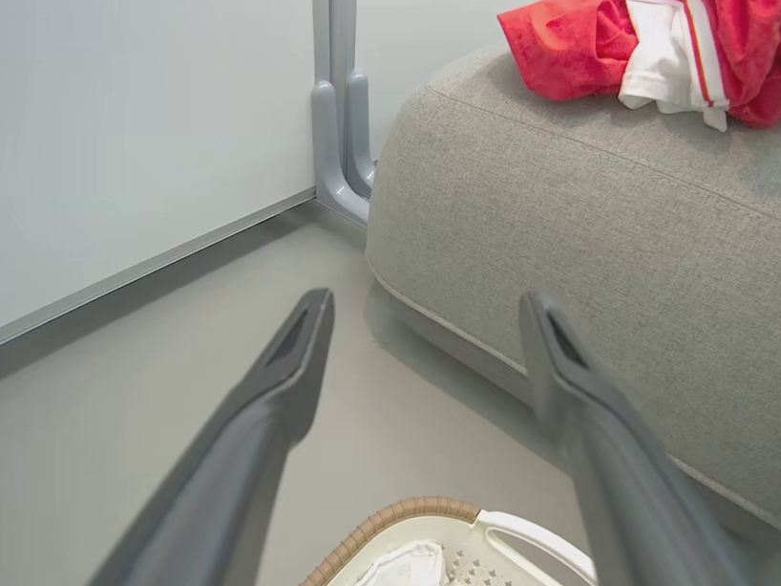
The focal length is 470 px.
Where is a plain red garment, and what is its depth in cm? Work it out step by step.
Pixel: (566, 41)
Endpoints: (518, 69), (631, 24)
Span in the image = √((631 - 518)² + (69 - 24)²) = 122 px
Physical span ≈ 8.6 cm
Distance from the camera = focal length · physical span / span in the image = 470 · 8.6 / 122 = 33.1 cm
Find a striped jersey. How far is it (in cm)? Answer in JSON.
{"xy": [755, 36], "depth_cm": 28.5}
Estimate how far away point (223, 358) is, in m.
0.53
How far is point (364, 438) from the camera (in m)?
0.48
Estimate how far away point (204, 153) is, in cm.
54.0
